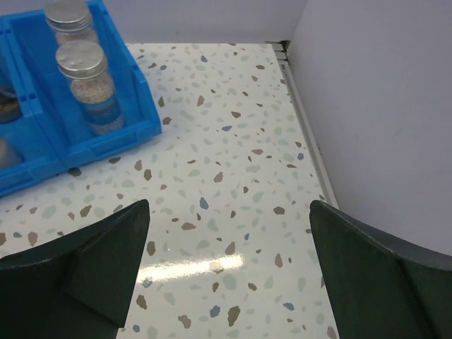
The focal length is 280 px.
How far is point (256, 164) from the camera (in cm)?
49.0
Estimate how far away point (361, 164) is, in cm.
45.2
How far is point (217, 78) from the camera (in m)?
0.571
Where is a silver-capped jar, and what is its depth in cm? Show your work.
Position in the image: (80, 58)
Opposite edges: (72, 92), (111, 79)
Size in pixels = √((111 - 72)² + (92 - 79)²) = 41 px
True size ≈ 5.5 cm
Depth = focal length · true size / size in pixels = 280 · 5.5 / 41 = 37.6 cm
